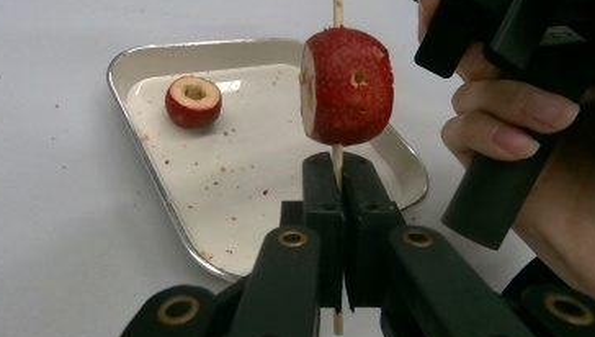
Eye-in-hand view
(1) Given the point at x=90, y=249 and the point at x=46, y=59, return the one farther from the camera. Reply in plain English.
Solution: It would be the point at x=46, y=59.
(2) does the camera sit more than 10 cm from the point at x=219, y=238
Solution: yes
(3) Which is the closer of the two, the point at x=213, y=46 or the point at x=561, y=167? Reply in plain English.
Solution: The point at x=561, y=167 is nearer the lens.
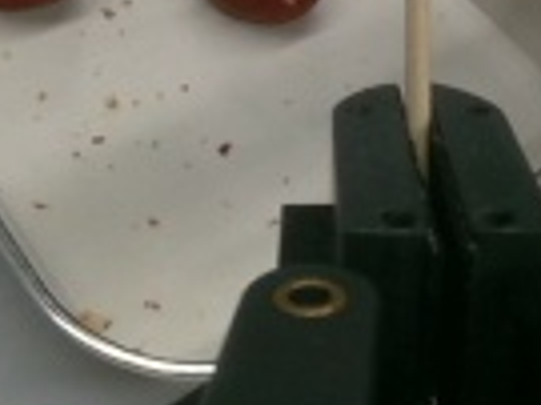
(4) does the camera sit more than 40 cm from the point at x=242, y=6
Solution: no
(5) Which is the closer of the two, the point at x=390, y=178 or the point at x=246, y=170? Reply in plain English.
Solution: The point at x=390, y=178 is nearer the lens.
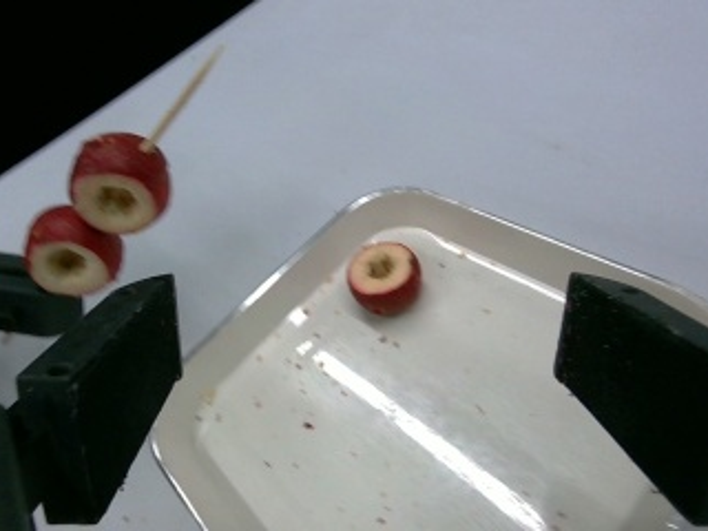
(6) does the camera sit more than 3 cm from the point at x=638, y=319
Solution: yes
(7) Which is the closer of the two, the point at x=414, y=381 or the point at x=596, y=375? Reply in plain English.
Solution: The point at x=596, y=375 is nearer the lens.
